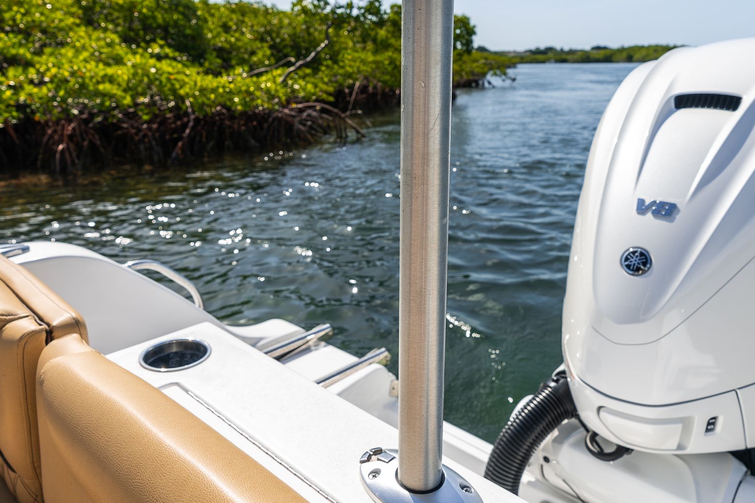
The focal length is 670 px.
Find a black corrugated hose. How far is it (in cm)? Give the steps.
Location: (529, 432)
Opposite edges: (493, 480), (568, 379)
Apparent size = sqrt((568 - 493)^2 + (480 - 379)^2) = 126 px
Physical size: about 20.1 cm
Distance = focal length * physical size / apparent size = 670 * 20.1 / 126 = 106.9 cm
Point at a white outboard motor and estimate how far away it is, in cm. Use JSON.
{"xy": [724, 297], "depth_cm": 98.3}
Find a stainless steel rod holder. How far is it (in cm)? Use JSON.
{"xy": [426, 244], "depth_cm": 57.9}
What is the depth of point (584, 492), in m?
1.028
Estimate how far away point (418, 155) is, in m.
0.565
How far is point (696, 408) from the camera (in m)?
0.960
